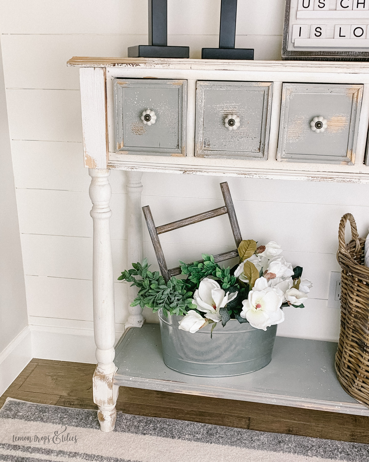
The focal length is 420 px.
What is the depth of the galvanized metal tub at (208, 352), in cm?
116.5
